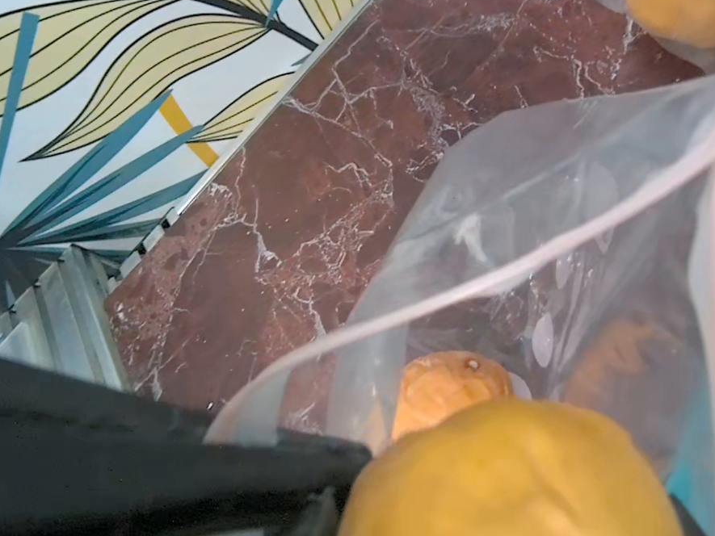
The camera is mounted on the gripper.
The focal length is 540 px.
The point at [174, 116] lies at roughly 21.6 inches from the camera.
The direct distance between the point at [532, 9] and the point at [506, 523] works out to 14.9 inches.
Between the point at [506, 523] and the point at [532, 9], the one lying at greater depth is the point at [532, 9].
